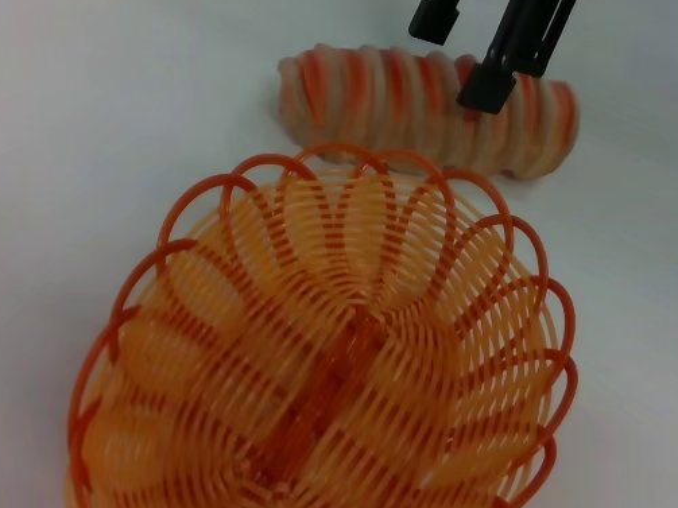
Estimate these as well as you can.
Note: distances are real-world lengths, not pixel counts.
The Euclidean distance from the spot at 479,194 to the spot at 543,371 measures 5 inches.
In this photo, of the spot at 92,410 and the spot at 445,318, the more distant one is the spot at 445,318.
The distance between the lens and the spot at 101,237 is 12 inches.
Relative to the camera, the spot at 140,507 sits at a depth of 9 inches.
